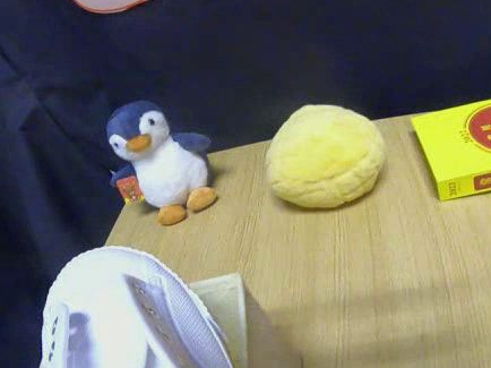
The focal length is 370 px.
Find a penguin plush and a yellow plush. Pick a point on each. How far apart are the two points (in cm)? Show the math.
Penguin plush: pixel (164, 154), depth ~ 56.6 cm
Yellow plush: pixel (325, 152), depth ~ 43.9 cm
Difference in the image plane ~ 22.3 cm
Depth difference = 56.6 - 43.9 = 12.7 cm
Total distance = sqrt(difference in the image plane**2 + depth difference**2) = sqrt(22.3**2 + 12.7**2) = 25.7 cm
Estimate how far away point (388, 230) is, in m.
0.44
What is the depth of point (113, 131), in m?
0.52
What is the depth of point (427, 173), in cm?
47.1
